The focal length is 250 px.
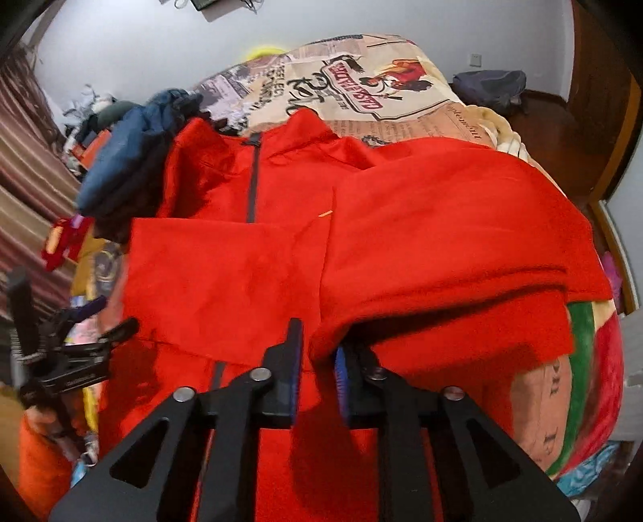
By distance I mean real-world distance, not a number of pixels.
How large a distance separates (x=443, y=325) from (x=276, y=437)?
0.115 m

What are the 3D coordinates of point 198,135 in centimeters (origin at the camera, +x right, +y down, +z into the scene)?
(-15.9, -18.1, 28.0)

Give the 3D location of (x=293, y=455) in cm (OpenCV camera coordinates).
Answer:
(-1.2, 11.2, 11.4)

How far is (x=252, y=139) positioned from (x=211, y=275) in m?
0.228

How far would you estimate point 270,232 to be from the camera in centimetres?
23.8

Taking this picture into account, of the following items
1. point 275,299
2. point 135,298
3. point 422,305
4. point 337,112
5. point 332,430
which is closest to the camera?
point 422,305

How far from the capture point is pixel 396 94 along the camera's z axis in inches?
14.89

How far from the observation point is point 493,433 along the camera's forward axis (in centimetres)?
4.2

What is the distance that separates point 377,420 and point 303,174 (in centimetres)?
24.3

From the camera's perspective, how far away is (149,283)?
0.283m

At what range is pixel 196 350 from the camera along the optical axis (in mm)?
193

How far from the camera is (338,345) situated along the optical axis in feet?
0.319

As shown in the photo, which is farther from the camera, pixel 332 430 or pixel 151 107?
pixel 151 107

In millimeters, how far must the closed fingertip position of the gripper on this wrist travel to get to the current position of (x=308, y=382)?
35

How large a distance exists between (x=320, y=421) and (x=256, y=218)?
0.705 ft

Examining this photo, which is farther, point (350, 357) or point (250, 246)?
point (250, 246)

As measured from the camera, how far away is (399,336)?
0.336 ft

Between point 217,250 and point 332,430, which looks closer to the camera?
point 332,430

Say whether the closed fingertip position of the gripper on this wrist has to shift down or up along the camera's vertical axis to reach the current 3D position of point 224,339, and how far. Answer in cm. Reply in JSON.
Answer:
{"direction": "down", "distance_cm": 2.4}

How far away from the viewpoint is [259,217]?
264 mm

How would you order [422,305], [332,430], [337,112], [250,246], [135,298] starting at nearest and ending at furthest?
[422,305], [332,430], [250,246], [135,298], [337,112]

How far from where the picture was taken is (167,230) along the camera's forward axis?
0.304 metres

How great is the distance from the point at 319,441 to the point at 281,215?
0.202 meters

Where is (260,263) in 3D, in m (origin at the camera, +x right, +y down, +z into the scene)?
(-0.048, -0.002, 0.219)

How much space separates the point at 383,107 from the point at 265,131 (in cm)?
20.9

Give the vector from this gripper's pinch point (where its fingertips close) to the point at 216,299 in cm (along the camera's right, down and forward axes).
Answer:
(-9.4, -0.5, 9.0)

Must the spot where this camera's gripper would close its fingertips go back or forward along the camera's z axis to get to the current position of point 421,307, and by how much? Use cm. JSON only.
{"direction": "back", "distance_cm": 4.2}
